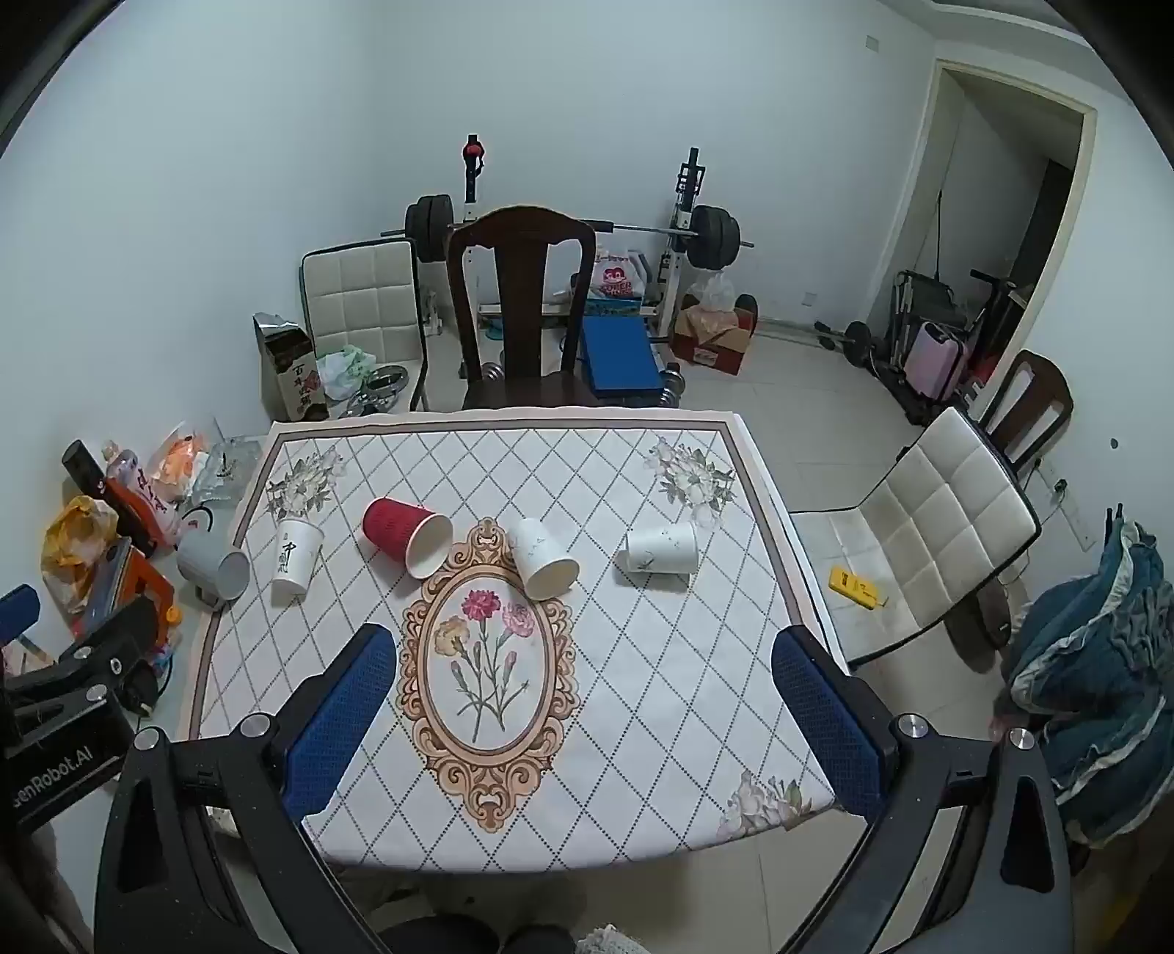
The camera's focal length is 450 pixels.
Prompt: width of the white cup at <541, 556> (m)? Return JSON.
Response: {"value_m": 0.065}

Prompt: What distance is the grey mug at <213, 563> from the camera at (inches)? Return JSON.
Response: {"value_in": 18.2}

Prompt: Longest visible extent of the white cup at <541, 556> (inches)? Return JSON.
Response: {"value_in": 4.2}

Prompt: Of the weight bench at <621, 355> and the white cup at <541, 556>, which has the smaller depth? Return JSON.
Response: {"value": "white cup"}

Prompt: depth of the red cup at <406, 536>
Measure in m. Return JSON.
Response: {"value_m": 0.523}

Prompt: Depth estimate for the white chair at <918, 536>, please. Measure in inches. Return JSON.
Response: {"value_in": 35.8}

